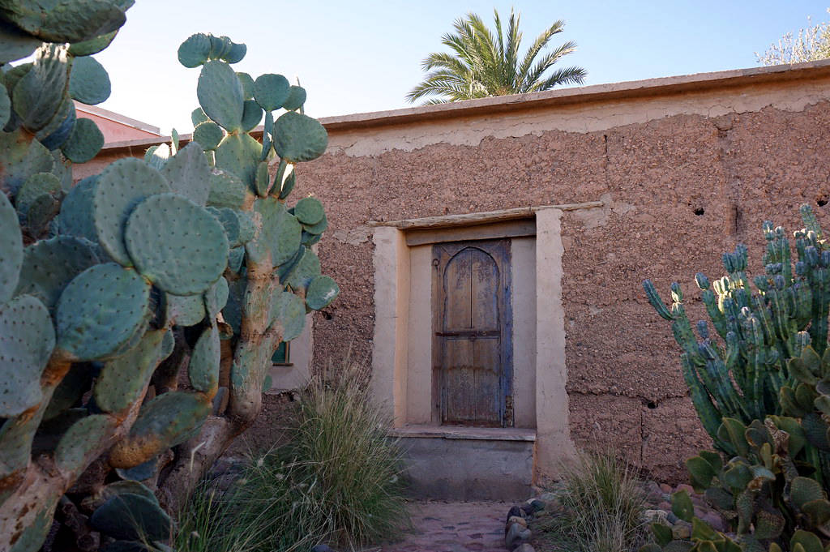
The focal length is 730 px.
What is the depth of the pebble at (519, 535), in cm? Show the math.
Endpoints: (515, 523), (515, 551)
True span ≈ 15.9 cm
Span in pixels = 551 − 523 = 28 px
Depth = focal length × true span ÷ span in pixels = 730 × 15.9 ÷ 28 = 414.5 cm
